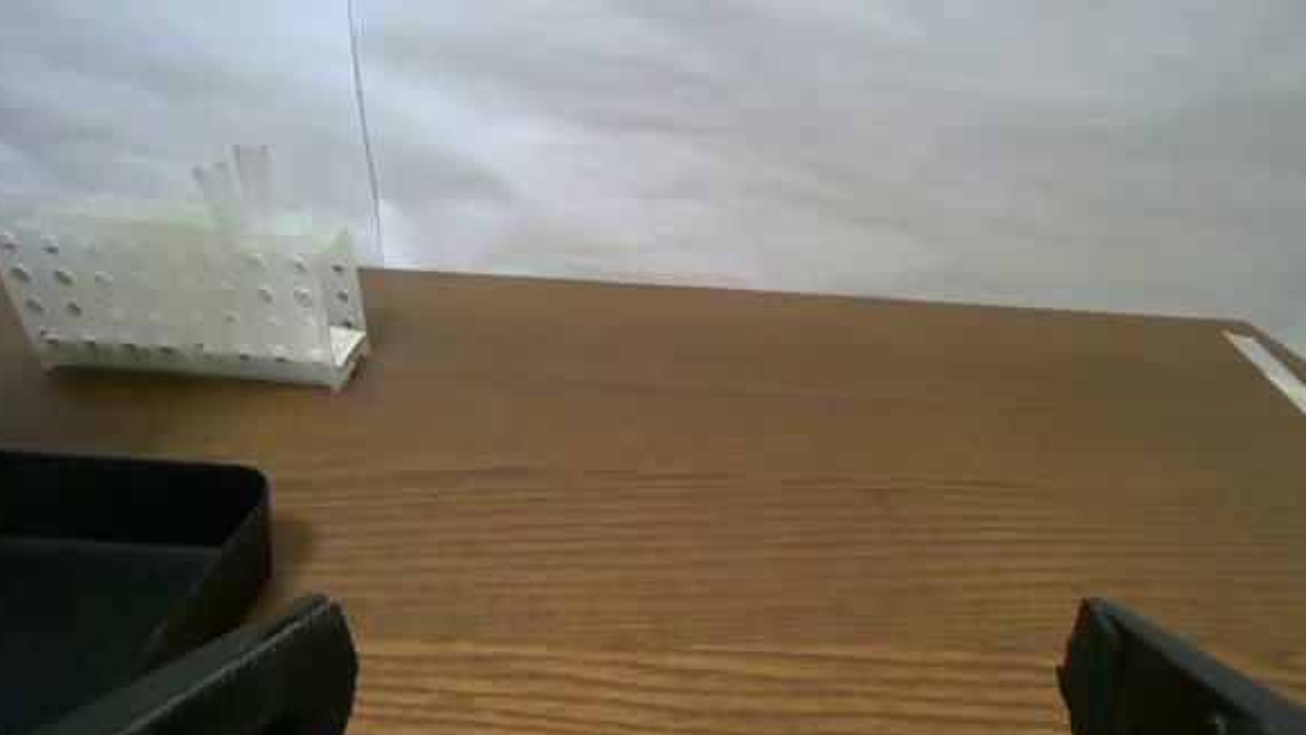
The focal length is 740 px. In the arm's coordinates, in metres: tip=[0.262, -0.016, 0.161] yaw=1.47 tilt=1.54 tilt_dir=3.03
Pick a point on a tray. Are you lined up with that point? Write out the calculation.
Tray: at (100, 575)
Where the gripper would land if lowered vertically: below the picture
Gap right in the picture ≈ -0.251 m
Gap up in the picture ≈ 0.167 m
Picture right, in the arm's axes = (cos(yaw), sin(yaw)) = (cos(1.47), sin(1.47)) = (0.101, 0.995)
Picture up, in the arm's axes = (-sin(yaw), cos(yaw)) = (-0.995, 0.101)
Move = gap right × picture right + gap up × picture up = -0.251 × (0.101, 0.995) + 0.167 × (-0.995, 0.101) = (-0.192, -0.233) m
Goal = tip + move = (0.262, -0.016) + (-0.192, -0.233) = (0.070, -0.249) m
Length of the move = √((-0.192)² + (-0.233)²) = 0.302 m
Lined up (within 0.02 m)? 0.302 ≥ 0.02, so no
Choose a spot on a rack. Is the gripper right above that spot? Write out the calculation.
Rack: at (193, 297)
Where the gripper would land if lowered vertically: below the picture
Gap right in the picture ≈ -0.290 m
Gap up in the picture ≈ 0.321 m
Picture right, in the arm's axes = (cos(yaw), sin(yaw)) = (cos(1.47), sin(1.47)) = (0.101, 0.995)
Picture up, in the arm's axes = (-sin(yaw), cos(yaw)) = (-0.995, 0.101)
Move = gap right × picture right + gap up × picture up = -0.290 × (0.101, 0.995) + 0.321 × (-0.995, 0.101) = (-0.349, -0.256) m
Goal = tip + move = (0.262, -0.016) + (-0.349, -0.256) = (-0.087, -0.272) m
Length of the move = √((-0.349)² + (-0.256)²) = 0.433 m
Lined up (within 0.02 m)? 0.433 ≥ 0.02, so no
